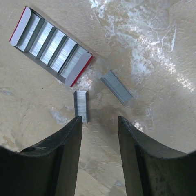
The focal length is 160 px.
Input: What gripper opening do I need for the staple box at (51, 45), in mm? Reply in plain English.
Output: It measures about 40 mm.
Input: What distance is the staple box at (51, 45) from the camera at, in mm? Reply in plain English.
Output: Close to 157 mm.
